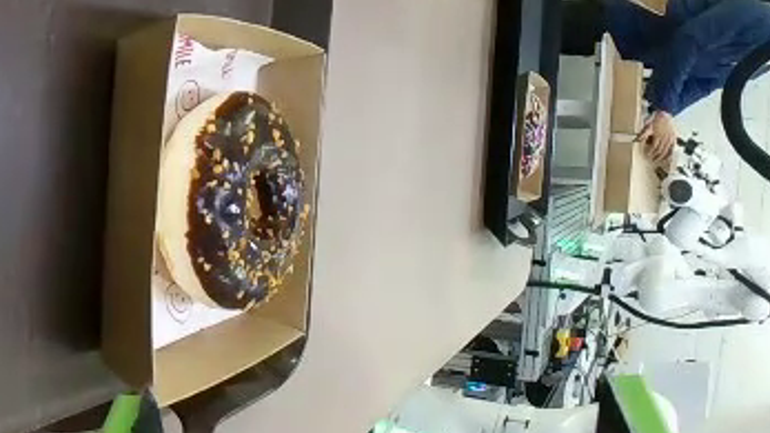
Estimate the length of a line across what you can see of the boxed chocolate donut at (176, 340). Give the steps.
Real size ≈ 15.4 cm
Edge pixels: (198, 392), (222, 19)
Size in pixels = √((222 - 198)² + (392 - 19)²) = 374 px
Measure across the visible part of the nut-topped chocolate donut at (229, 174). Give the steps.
Real size ≈ 9.0 cm
Edge pixels: (230, 94), (230, 307)
Size in pixels = 307 - 94 = 213 px
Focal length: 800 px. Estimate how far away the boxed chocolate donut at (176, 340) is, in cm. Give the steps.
Depth = focal length × real size / size in pixels = 800 × 15.4 / 374 = 32.9 cm
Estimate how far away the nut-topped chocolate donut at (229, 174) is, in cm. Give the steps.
Depth = focal length × real size / size in pixels = 800 × 9.0 / 213 = 33.8 cm
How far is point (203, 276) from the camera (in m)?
0.32
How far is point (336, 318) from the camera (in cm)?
53.5
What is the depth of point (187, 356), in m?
0.32
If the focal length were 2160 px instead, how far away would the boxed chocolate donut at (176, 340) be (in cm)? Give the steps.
Depth = focal length × real size / size in pixels = 2160 × 15.4 / 374 = 88.9 cm
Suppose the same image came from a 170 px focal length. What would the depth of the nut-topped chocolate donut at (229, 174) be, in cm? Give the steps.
Depth = focal length × real size / size in pixels = 170 × 9.0 / 213 = 7.2 cm
